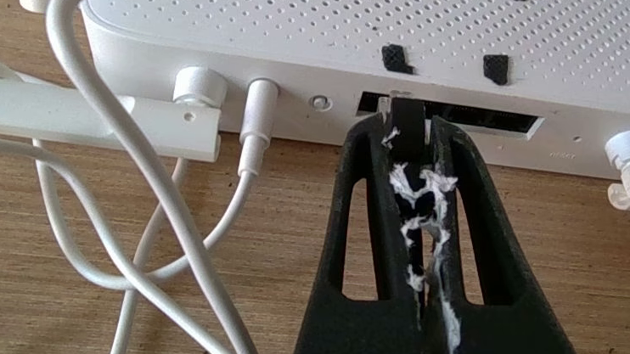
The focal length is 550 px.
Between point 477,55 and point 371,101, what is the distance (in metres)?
0.04

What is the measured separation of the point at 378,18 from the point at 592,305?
4.28 inches

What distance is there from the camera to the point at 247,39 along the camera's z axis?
0.504 ft

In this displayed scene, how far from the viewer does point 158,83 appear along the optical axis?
0.532 ft

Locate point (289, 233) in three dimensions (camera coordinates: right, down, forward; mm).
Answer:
(-7, 17, 163)

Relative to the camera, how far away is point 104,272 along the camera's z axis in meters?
0.14

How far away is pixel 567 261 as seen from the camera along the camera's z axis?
16.9 cm

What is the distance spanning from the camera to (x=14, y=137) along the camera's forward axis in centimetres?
16.2

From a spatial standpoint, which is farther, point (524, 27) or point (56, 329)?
point (524, 27)

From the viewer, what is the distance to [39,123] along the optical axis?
142mm

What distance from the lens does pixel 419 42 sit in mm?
163

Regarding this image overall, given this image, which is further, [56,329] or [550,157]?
[550,157]

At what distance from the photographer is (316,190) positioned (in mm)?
173

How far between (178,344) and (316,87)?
7.8 cm

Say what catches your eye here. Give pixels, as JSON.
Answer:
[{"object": "ethernet cable", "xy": [405, 115]}]

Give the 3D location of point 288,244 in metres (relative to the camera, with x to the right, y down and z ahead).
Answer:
(-0.007, 0.019, 0.162)

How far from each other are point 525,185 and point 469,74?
50 millimetres
